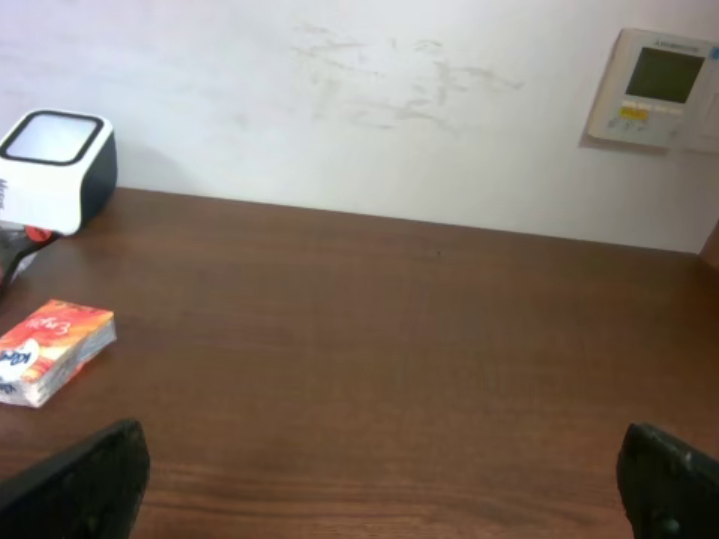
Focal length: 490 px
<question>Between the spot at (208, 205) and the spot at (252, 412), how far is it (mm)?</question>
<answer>340 mm.</answer>
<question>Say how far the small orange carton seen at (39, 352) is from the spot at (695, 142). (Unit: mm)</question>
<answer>749 mm.</answer>
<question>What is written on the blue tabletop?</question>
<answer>The tabletop is brown, with no visible writing.</answer>
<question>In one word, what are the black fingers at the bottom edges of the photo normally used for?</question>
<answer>Gripping</answer>
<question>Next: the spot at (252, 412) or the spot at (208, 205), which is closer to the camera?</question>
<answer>The spot at (252, 412).</answer>
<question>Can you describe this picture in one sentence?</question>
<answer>A mostly empty brown wooden table stands against a scuffed white wall, with a small orange packet and a white-and-black device at the left, a control panel on the wall at the upper right, and black gripper fingers at the bottom corners.</answer>
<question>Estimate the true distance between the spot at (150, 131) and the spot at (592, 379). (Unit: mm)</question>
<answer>538 mm.</answer>
